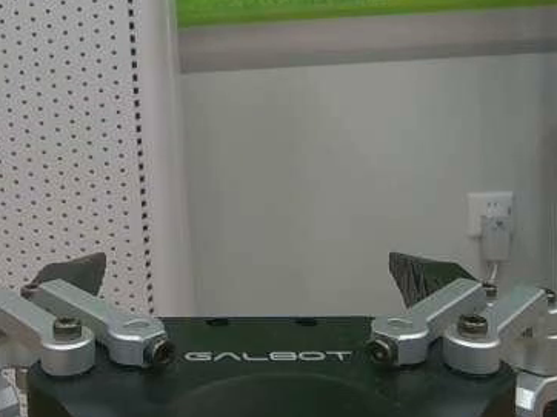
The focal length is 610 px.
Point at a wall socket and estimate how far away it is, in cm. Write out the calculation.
Location: (486, 202)
Edge pixels: (468, 214), (513, 214)
Span in pixels = 513 − 468 = 45 px
Physical span ≈ 7.8 cm
Depth = focal length × physical span / span in pixels = 610 × 7.8 / 45 = 105.7 cm
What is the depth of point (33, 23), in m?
0.635
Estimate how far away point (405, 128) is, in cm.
111.4
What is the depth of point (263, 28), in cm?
109.8
